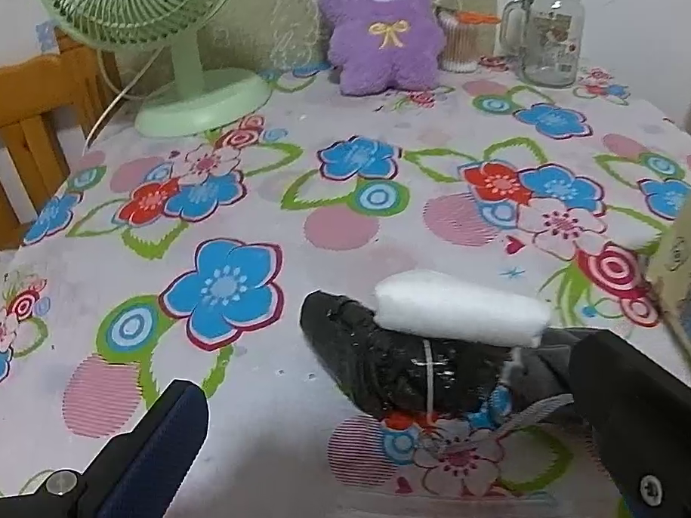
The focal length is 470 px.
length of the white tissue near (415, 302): 68 mm
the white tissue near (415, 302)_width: 23 mm
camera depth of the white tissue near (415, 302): 181 mm
